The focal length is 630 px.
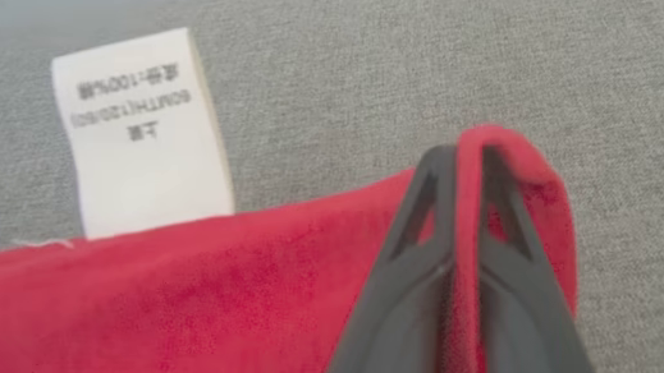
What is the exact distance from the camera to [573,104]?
18.0 centimetres

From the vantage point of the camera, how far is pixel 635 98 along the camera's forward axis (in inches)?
6.88

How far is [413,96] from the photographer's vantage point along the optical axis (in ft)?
0.662

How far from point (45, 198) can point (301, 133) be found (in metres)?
0.082

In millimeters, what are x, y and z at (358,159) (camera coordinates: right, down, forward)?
(8, -8, 191)

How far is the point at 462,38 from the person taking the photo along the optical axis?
0.214 m

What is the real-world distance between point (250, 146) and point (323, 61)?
0.141 ft

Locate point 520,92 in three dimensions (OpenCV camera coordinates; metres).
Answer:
(0.058, -0.030, 0.189)

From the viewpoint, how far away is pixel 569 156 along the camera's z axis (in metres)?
0.168

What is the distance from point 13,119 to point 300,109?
0.111 meters

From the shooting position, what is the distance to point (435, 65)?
0.208 meters

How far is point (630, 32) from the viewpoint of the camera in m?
0.194

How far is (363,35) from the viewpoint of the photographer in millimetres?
233

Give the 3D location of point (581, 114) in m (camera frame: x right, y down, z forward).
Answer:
(0.074, -0.022, 0.177)

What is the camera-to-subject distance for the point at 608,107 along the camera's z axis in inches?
6.89
